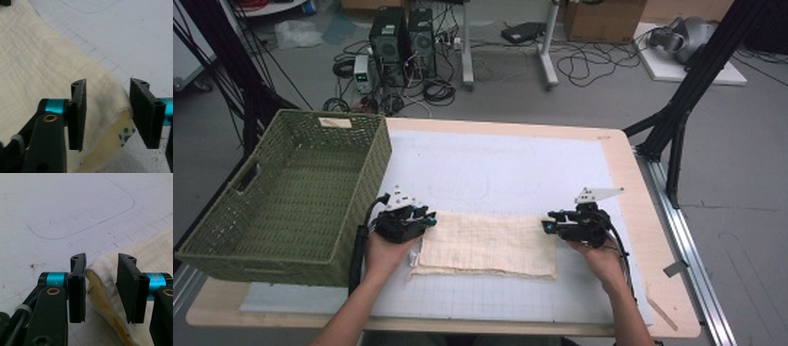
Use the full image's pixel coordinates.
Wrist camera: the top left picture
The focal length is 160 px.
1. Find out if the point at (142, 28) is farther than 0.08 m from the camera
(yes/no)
Yes.
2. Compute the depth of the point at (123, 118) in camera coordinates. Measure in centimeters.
~9.4 cm.
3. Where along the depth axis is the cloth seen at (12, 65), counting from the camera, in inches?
~7.8 in.
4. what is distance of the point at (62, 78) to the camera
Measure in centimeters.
~15.9 cm.
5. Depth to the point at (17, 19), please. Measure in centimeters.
~24.8 cm.
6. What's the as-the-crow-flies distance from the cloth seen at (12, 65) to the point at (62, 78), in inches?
~3.2 in.
